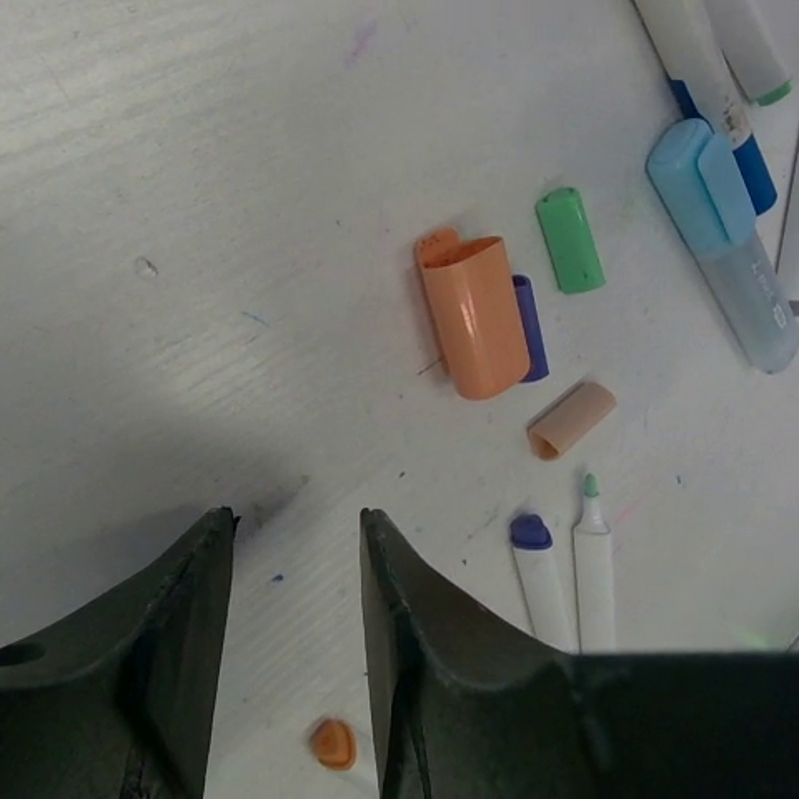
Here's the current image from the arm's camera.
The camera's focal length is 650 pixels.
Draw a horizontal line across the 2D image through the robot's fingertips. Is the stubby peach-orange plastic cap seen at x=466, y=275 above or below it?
above
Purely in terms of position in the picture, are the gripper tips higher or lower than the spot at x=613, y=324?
lower
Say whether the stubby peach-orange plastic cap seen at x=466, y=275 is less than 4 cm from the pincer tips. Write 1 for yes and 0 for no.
0
